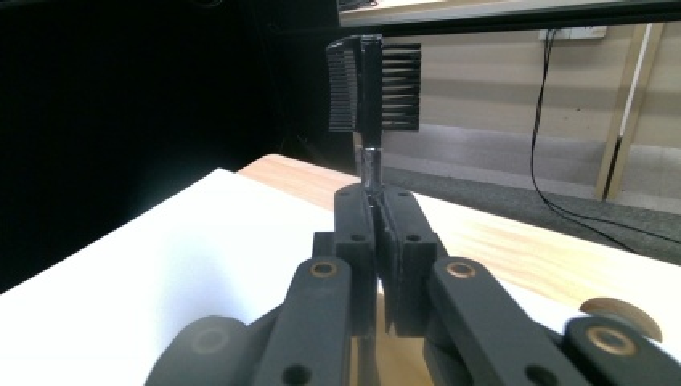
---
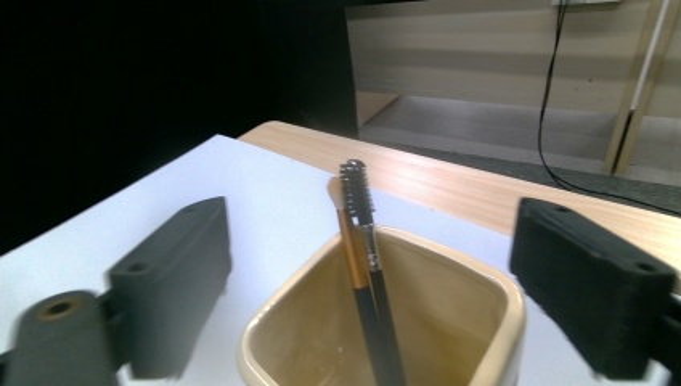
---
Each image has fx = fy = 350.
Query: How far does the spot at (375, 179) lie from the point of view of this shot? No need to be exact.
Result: 0.4 m
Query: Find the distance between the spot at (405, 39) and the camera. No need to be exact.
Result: 1.4 m
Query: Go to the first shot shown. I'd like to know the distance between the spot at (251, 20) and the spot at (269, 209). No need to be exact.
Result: 1.1 m
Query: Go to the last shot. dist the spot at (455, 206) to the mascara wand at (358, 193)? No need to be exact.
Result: 0.2 m
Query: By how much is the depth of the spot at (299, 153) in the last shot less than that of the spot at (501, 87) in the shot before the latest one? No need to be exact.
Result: 0.8 m
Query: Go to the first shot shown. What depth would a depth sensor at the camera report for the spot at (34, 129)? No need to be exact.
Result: 0.8 m
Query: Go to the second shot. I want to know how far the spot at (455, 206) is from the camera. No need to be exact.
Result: 0.3 m
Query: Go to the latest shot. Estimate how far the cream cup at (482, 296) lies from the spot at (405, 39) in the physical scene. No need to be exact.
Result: 1.5 m
